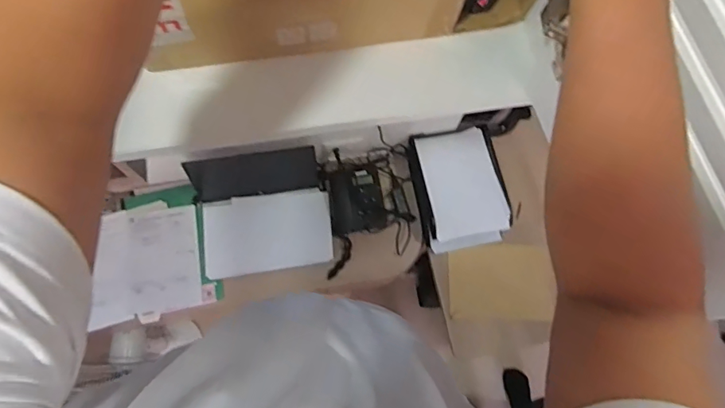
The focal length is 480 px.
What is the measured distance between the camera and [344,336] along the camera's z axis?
1.365ft

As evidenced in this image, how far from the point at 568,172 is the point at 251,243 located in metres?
1.221

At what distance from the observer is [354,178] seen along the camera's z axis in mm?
1456

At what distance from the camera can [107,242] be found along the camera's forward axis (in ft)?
4.464

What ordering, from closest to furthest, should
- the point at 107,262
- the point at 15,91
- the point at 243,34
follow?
the point at 15,91
the point at 243,34
the point at 107,262

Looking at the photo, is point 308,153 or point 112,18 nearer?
point 112,18

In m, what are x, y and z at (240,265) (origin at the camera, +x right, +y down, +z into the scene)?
(-0.364, 0.183, 1.436)

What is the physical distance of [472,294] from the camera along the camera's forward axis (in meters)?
1.379

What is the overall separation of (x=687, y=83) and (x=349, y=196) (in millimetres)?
1133

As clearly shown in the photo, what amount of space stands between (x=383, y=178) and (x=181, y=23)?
1050mm

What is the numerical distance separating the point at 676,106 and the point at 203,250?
4.327 feet

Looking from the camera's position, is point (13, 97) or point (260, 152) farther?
point (260, 152)

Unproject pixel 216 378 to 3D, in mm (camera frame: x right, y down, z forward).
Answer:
(-85, 102, 279)

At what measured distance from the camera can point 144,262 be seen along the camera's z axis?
137.8cm

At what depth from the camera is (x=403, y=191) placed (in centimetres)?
148.4

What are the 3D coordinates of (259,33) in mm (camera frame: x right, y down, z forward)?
(-111, -184, 517)

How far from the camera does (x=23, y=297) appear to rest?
0.670ft

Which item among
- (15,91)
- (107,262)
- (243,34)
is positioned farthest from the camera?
(107,262)

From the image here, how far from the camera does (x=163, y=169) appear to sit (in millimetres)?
1380

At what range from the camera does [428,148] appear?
4.652 feet

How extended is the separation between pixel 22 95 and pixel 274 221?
1251 mm

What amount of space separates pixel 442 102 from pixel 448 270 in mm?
901

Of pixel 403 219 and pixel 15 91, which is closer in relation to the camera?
pixel 15 91
